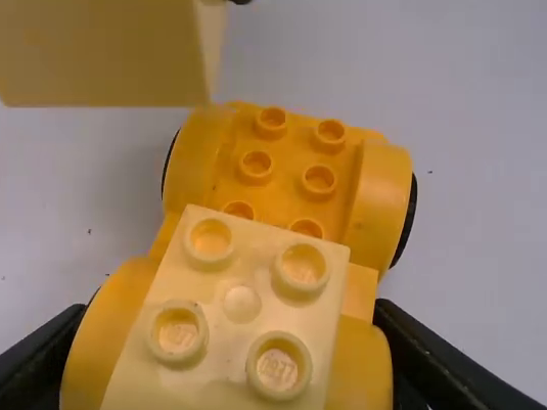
Q: Report the horizontal and vertical correction that brings the gripper in line with the light yellow block @ x=239, y=305. (Unit: cm)
A: 0.1 centimeters right, 2.5 centimeters up.
Q: From where this photo was taken, how far away is the light yellow block @ x=239, y=305 in cm?
A: 6.7 centimeters.
